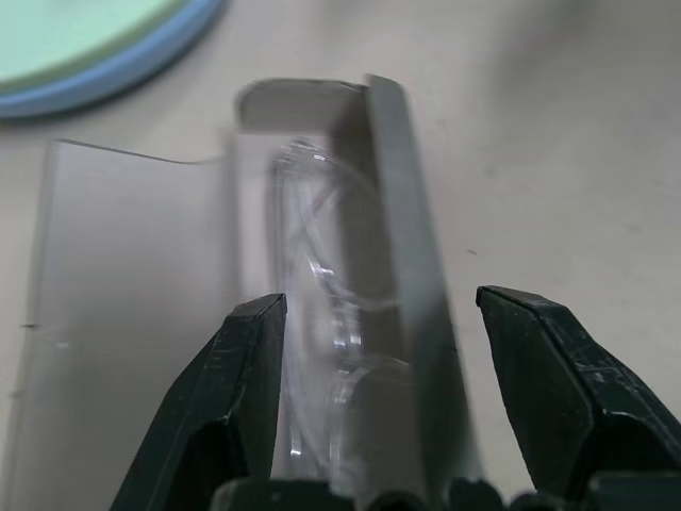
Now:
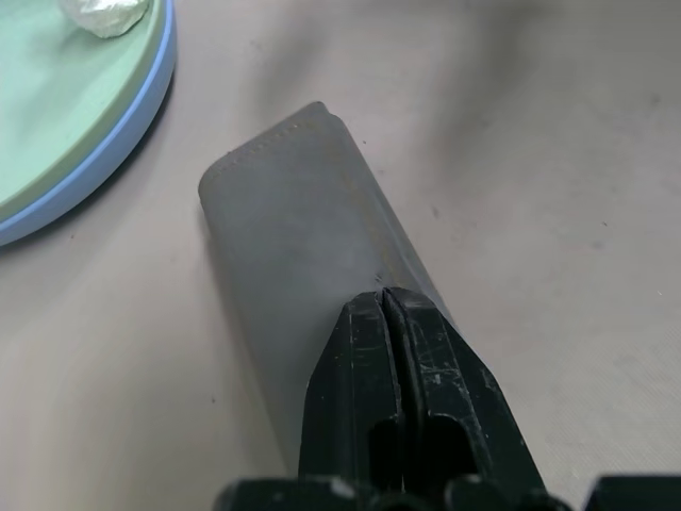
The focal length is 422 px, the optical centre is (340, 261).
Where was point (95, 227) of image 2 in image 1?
[152, 110]
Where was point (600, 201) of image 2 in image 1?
[668, 185]
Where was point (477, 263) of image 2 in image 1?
[548, 218]
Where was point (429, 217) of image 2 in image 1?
[508, 168]
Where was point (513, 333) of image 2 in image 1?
[573, 287]
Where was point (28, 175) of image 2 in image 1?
[88, 37]
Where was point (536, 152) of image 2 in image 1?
[617, 129]
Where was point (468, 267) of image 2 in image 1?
[540, 220]
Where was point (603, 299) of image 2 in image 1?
[658, 271]
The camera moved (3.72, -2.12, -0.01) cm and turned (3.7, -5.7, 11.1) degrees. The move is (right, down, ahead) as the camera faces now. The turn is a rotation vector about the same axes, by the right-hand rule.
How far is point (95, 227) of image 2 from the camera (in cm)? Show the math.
Match in image 1: (152, 110)
Lens distortion: small
Without the rotation = (152, 110) rotated by (-3.7, 5.7, -11.1) degrees = (182, 178)
Parallax in x = 182 − 95 = 87 px
Pixels from centre = 182 − 340 = -158 px
Depth = (focal length × move right − pixels from centre × move ahead) / parallax = (422 × 3.72 − (-158) × (-0.01)) / 87 = (1569.84 − 1.58) / 87 = 1568.26 / 87 = 18.0 cm
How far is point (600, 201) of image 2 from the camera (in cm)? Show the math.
Match in image 1: (668, 185)
Lens distortion: small
Without the rotation = (668, 185) rotated by (-3.7, 5.7, -11.1) degrees = (715, 137)
Parallax in x = 715 − 600 = 115 px
Pixels from centre = 715 − 340 = 375 px
Depth = (focal length × move right − pixels from centre × move ahead) / parallax = (422 × 3.72 − 375 × (-0.01)) / 115 = (1569.84 − (-3.75)) / 115 = 1573.59 / 115 = 13.7 cm
